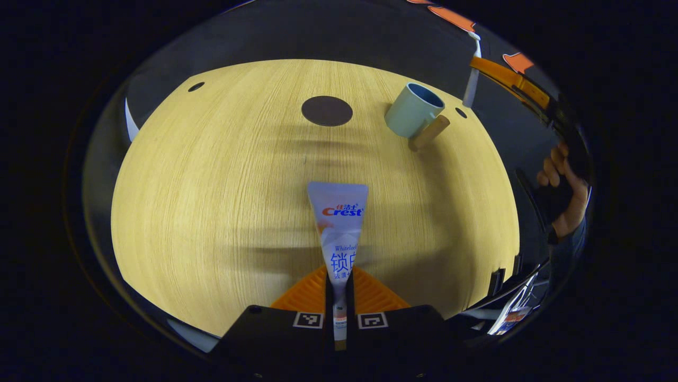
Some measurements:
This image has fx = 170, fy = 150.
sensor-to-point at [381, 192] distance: 24 cm
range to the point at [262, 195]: 21 cm
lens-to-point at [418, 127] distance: 26 cm
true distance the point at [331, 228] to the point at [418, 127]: 25 cm
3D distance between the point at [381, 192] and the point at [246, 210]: 19 cm
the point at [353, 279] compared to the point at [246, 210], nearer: the point at [353, 279]
